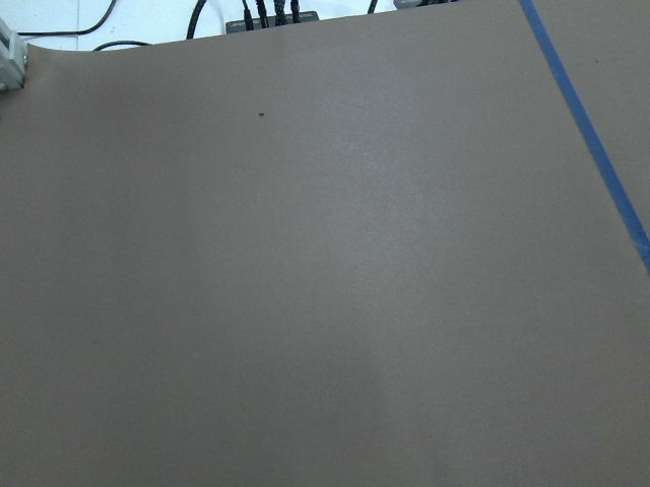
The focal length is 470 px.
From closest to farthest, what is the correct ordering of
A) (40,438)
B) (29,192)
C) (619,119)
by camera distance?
(40,438)
(29,192)
(619,119)

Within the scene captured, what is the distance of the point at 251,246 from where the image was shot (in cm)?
28.5

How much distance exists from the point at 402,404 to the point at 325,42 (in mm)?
261

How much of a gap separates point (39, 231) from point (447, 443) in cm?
26.6

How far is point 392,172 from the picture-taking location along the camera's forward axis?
30.7 cm

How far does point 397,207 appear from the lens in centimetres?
29.6

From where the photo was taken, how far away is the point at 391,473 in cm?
23.5

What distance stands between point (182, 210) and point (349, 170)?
0.360 ft

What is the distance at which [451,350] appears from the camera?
260mm

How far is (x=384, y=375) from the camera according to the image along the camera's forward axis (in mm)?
254

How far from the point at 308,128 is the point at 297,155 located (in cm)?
2.3

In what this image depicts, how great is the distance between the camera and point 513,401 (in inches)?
9.82

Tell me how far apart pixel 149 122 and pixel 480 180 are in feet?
0.740

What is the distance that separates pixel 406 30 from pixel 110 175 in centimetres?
23.9

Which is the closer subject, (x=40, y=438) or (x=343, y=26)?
(x=40, y=438)

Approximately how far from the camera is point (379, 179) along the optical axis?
0.305m

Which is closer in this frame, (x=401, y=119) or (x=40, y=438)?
(x=40, y=438)

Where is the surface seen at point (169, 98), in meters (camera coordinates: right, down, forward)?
(-0.110, -0.101, 0.330)

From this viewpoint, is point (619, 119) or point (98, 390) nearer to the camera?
point (98, 390)

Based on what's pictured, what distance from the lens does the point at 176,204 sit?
0.296 m

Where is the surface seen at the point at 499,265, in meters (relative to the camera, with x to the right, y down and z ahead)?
(0.103, 0.014, 0.281)

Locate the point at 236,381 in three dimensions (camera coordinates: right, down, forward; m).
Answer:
(-0.048, 0.075, 0.252)

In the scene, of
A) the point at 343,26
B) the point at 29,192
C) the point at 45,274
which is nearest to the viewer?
the point at 45,274
